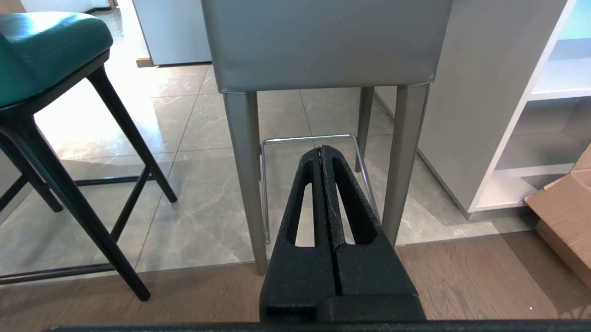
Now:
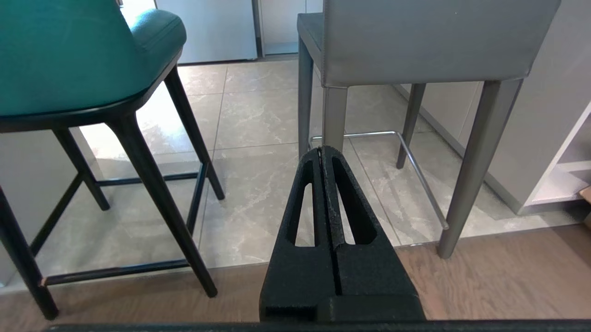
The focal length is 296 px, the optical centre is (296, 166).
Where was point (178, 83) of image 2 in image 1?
[108, 86]
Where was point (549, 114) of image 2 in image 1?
[486, 119]
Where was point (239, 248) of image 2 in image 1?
[181, 251]
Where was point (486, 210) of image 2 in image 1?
[438, 215]
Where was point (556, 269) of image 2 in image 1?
[497, 278]
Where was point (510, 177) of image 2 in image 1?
[458, 183]
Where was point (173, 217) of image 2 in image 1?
[90, 221]
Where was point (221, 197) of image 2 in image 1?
[174, 200]
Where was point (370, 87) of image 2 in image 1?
[344, 89]
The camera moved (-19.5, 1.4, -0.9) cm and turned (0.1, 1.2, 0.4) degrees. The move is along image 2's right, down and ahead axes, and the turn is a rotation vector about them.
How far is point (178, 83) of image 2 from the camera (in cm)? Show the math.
Match in image 1: (108, 86)
Lens distortion: small
Without the rotation = (108, 86) rotated by (-0.1, -1.2, -0.4) degrees = (99, 87)
Parallax in x = 99 - 178 = -79 px
Pixels from centre = 99 - 296 = -197 px
Depth = (focal length × move right - pixels from centre × move ahead) / parallax = (296 × (-19.5) - (-197) × (-0.9)) / (-79) = (-5772 - 177.3) / (-79) = -5949.3 / (-79) = 75.3 cm
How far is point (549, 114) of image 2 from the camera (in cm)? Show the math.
Match in image 1: (486, 119)
Lens distortion: small
Without the rotation = (486, 119) rotated by (-0.1, -1.2, -0.4) degrees = (477, 119)
Parallax in x = 477 - 549 = -72 px
Pixels from centre = 477 - 296 = 181 px
Depth = (focal length × move right - pixels from centre × move ahead) / parallax = (296 × (-19.5) - 181 × (-0.9)) / (-72) = (-5772 - (-162.9)) / (-72) = -5609.1 / (-72) = 77.9 cm
